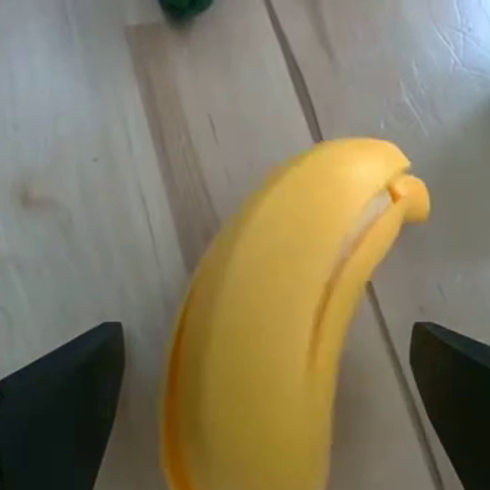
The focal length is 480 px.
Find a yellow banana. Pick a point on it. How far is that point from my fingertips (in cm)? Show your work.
Where the fingertips would meet: pixel (282, 343), depth ~ 10.9 cm
Yellow banana: pixel (294, 253), depth ~ 8.8 cm
Ahead = object depth - fingertip depth = 8.8 - 10.9 = -2.1 cm
Right of the fingertips ~ 0.0 cm
Down from the fingertips ~ -2.0 cm
Straight-line distance = sqrt(ahead**2 + right**2 + down**2) = sqrt((-2.1)**2 + 0.0**2 + (-2.0)**2) = 2.9 cm
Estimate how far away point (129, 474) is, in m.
0.109
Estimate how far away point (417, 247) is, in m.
0.131
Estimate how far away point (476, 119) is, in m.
0.144
